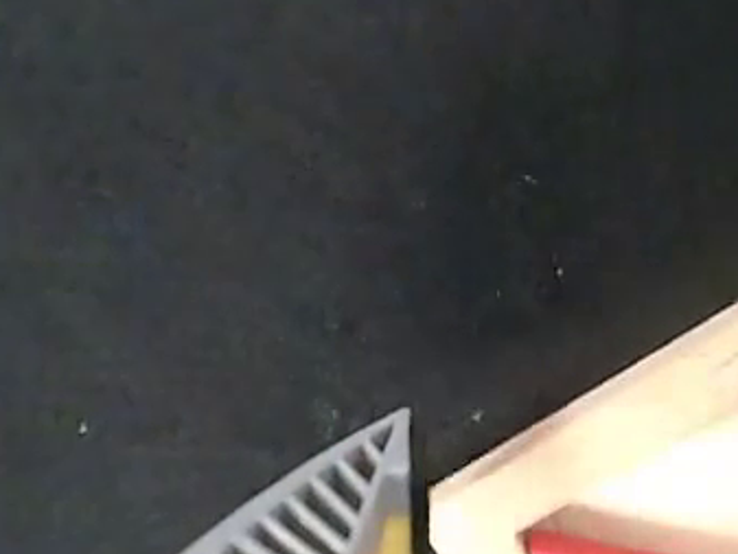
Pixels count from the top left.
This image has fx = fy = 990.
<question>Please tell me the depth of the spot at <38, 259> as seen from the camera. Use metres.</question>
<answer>Approximately 0.138 m.</answer>
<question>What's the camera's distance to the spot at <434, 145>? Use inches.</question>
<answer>Approximately 5.0 in.</answer>
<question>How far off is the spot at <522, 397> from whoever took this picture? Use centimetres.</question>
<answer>Approximately 13.0 cm.</answer>
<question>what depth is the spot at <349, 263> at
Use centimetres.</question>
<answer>Approximately 13.2 cm.</answer>
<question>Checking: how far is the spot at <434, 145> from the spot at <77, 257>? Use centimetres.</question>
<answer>Approximately 5.0 cm.</answer>
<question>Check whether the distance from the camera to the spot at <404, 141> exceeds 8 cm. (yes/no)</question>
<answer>Yes.</answer>
